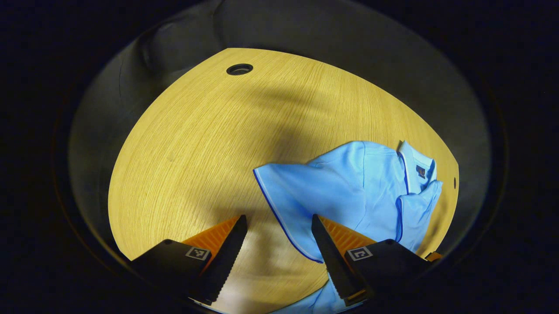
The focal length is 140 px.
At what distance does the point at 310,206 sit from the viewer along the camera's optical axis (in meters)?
0.15

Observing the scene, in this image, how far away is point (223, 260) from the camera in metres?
0.07

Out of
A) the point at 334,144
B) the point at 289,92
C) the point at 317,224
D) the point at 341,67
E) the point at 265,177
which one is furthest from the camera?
the point at 341,67

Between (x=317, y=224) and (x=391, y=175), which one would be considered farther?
(x=391, y=175)

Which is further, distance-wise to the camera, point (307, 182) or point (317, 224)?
point (307, 182)

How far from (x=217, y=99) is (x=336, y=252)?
27.3 cm

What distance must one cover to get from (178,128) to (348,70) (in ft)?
1.31

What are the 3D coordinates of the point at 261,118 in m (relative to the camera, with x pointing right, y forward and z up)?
(-0.026, 0.190, 0.070)

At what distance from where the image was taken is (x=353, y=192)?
159 millimetres

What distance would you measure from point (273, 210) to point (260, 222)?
0.02 m

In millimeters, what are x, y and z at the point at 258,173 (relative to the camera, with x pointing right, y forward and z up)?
(-24, 160, -16)

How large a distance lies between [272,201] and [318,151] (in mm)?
92

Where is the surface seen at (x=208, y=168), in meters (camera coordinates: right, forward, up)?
(-0.092, 0.162, -0.010)

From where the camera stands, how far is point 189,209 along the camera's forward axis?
5.61 inches

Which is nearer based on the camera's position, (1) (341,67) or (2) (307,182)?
(2) (307,182)

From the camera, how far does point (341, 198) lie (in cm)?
15.7

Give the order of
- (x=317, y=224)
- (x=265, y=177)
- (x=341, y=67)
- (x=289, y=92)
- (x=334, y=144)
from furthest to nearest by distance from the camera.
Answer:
(x=341, y=67) > (x=289, y=92) > (x=334, y=144) > (x=265, y=177) > (x=317, y=224)

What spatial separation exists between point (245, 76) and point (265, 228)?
293mm

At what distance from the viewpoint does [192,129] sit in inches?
7.05

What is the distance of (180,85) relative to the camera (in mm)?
214

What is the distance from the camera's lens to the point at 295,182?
15.9 centimetres

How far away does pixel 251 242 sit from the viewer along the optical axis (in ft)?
0.45

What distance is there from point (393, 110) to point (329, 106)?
0.19m
